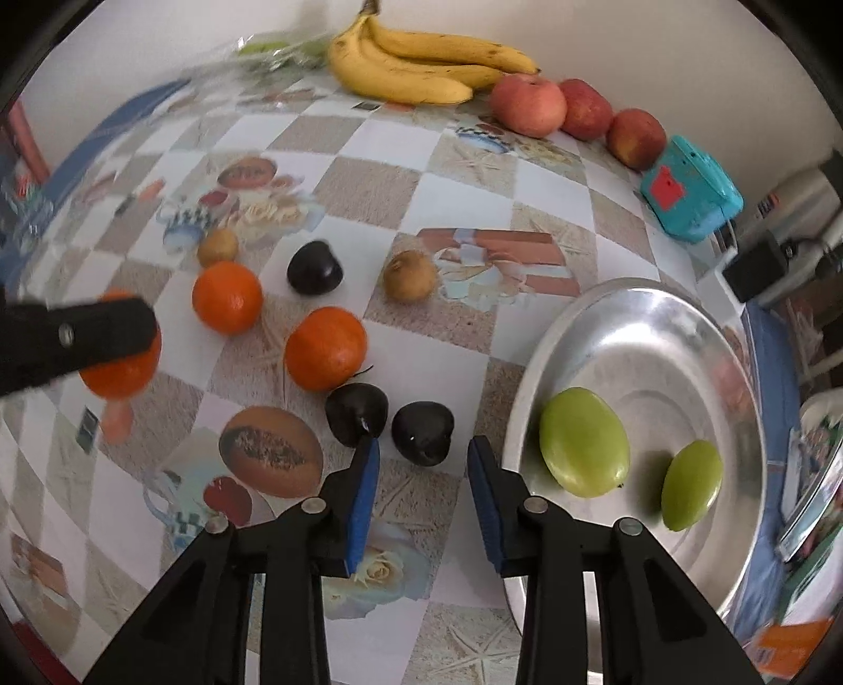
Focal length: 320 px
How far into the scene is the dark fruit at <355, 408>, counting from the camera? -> 5 inches
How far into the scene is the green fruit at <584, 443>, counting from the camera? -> 5 inches
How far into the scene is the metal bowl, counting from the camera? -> 7 inches
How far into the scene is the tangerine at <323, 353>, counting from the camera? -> 5 inches
